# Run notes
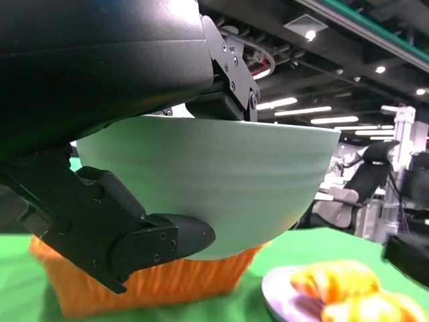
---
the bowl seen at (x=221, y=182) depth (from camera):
11.1 centimetres
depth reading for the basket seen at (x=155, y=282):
30.9 centimetres
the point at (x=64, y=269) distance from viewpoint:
26.0 centimetres
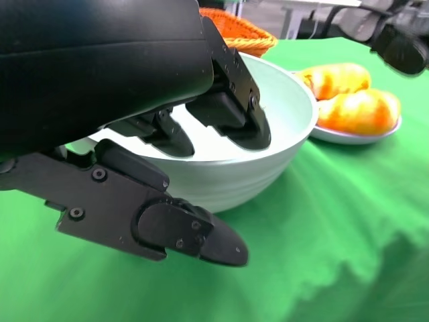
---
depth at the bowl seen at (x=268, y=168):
17.1 centimetres
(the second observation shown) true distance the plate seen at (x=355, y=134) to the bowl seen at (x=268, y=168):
19.9 centimetres
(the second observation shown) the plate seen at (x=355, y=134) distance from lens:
31.4 centimetres
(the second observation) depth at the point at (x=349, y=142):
31.9 centimetres
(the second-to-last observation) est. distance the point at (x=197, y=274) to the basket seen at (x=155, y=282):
5.4 centimetres
